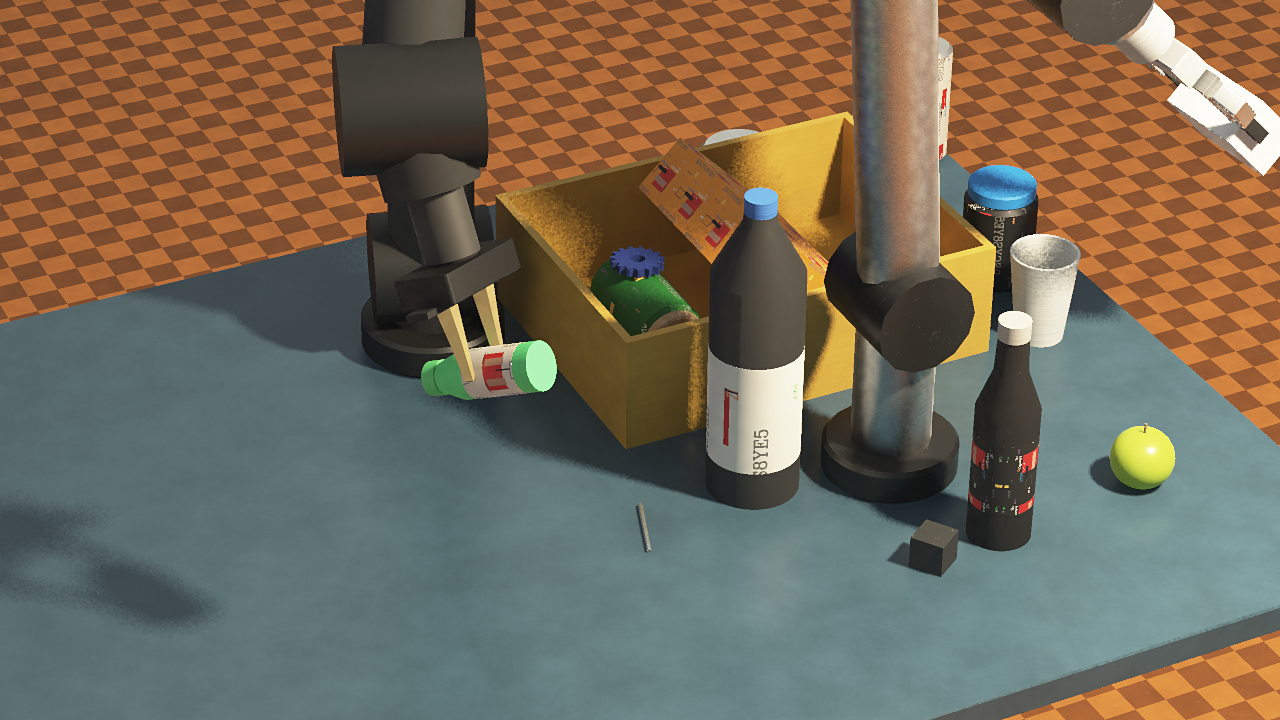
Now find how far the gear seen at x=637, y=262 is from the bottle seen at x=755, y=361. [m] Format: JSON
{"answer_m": 0.33}
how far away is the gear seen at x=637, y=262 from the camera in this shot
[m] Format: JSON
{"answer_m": 3.40}
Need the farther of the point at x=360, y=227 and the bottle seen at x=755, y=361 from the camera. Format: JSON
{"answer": "point at x=360, y=227"}
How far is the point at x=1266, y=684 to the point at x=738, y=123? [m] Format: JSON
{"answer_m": 1.46}
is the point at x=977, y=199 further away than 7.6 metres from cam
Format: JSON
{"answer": false}
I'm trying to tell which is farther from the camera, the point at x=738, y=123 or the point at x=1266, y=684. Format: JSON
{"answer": "point at x=738, y=123"}
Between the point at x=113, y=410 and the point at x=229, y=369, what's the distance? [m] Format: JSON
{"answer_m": 0.13}
